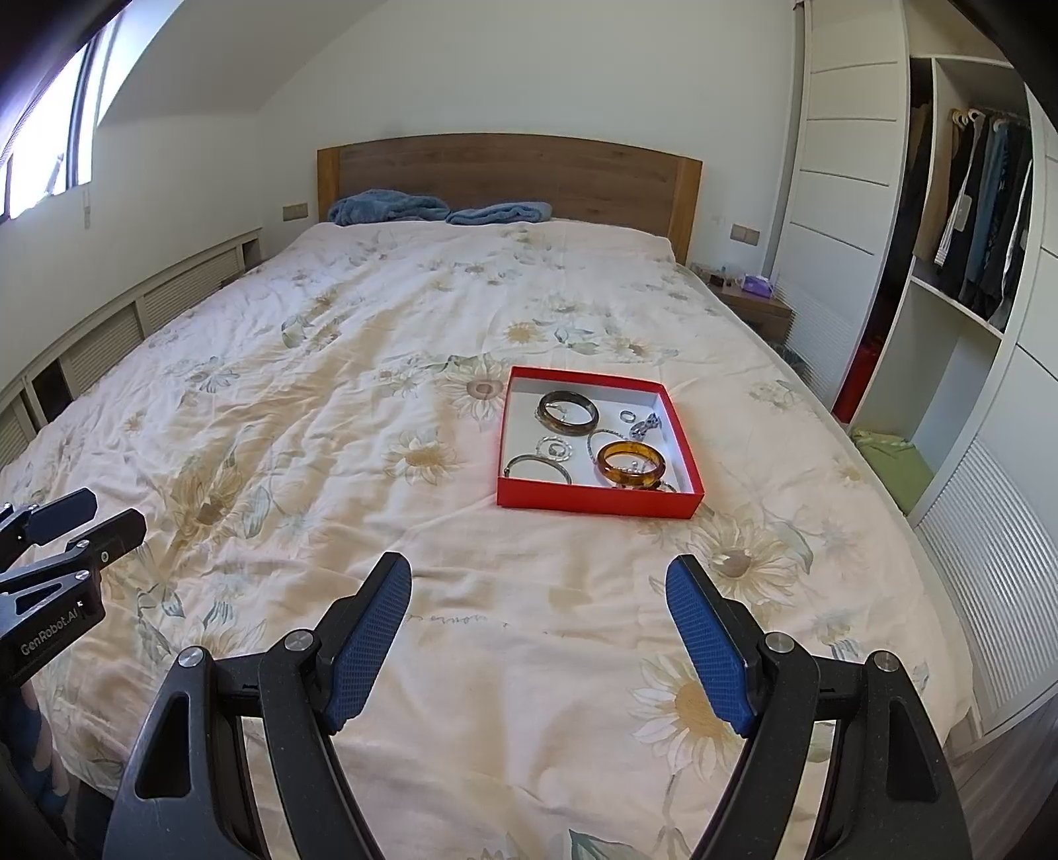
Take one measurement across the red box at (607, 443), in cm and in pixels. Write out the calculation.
Real size ≈ 21.9 cm
Endpoints: (500, 435), (690, 450)
Size in the image = √((690 − 500)² + (450 − 435)²) = 191 px
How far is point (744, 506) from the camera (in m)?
0.41
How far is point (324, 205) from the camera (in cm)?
159.3
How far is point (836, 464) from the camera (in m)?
0.46
